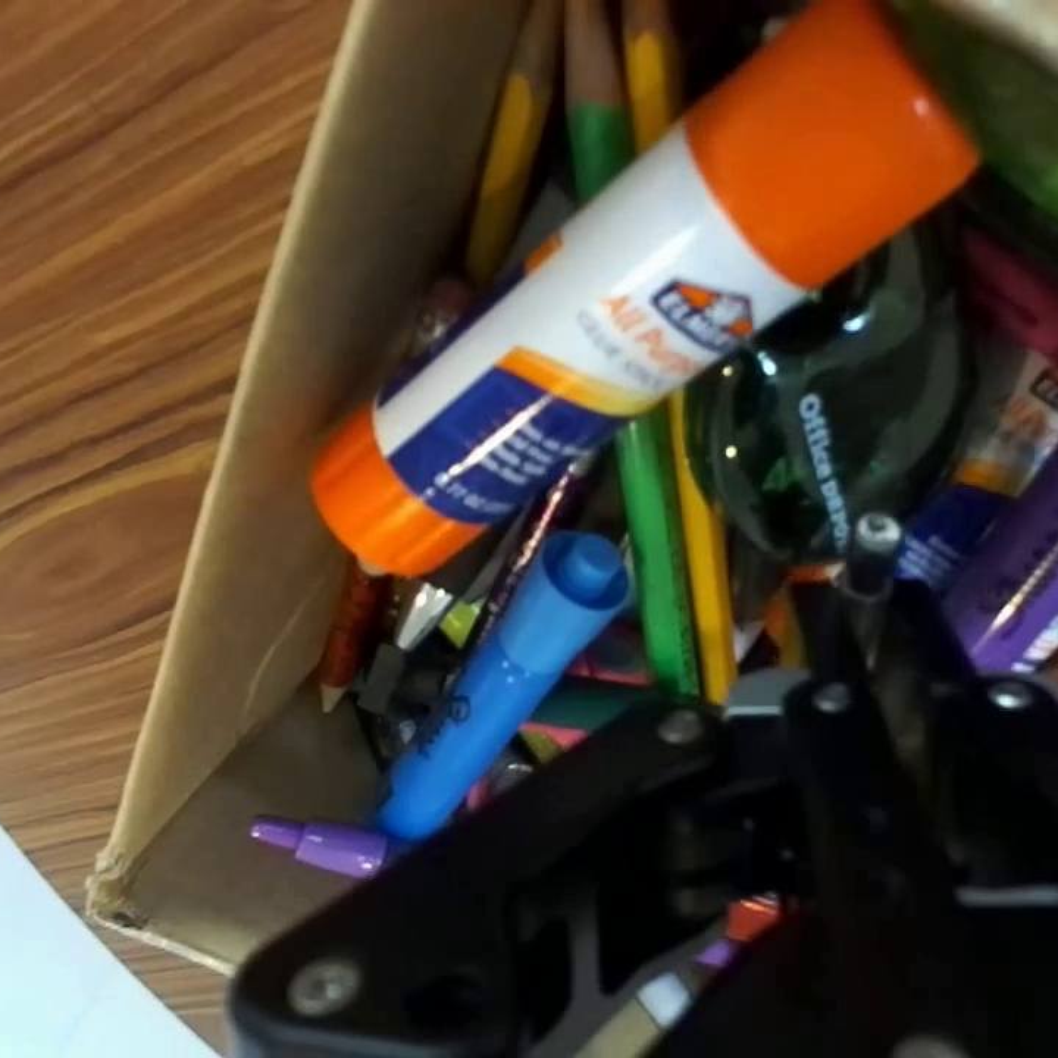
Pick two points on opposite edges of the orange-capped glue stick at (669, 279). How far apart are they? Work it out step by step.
True span ≈ 9.8 cm
Edge pixels: (351, 551), (915, 69)
Apparent span = √((915 - 351)² + (551 - 69)²) = 742 px
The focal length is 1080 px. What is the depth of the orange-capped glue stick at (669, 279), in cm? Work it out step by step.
Distance from the camera = focal length · true span / apparent span = 1080 · 9.8 / 742 = 14.3 cm
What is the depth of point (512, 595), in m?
0.197
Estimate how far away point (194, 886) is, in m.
0.227
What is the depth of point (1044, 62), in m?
0.101
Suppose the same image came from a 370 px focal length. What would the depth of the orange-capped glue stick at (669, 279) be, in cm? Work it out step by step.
Distance from the camera = focal length · true span / apparent span = 370 · 9.8 / 742 = 4.9 cm
